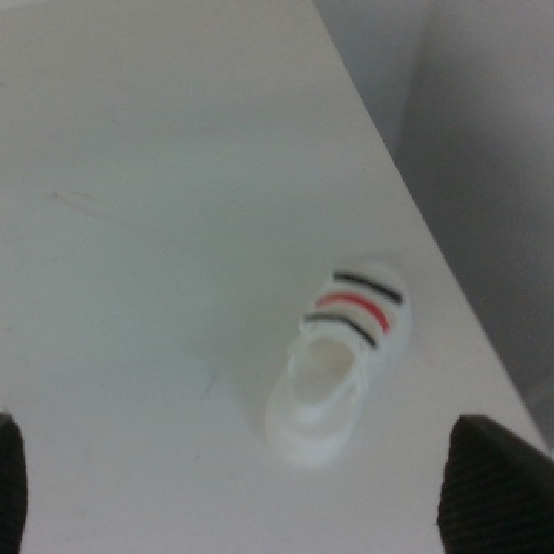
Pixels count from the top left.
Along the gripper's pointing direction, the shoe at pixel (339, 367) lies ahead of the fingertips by 21.7 centimetres.
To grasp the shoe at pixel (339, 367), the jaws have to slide right.
